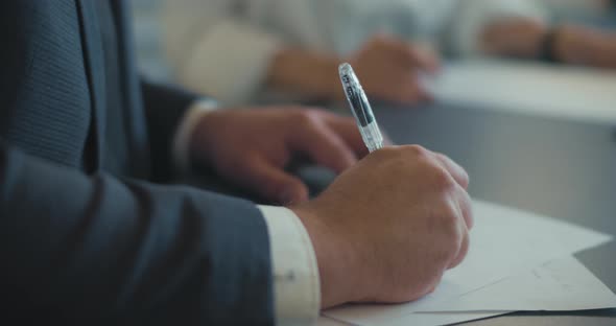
Operator: Ignore everything else; how wide is the pen (centimeters)?
Robot: 1.2 centimetres
Operator: Depth to the pen, please. Measure in centimeters.
Robot: 62.0 centimetres
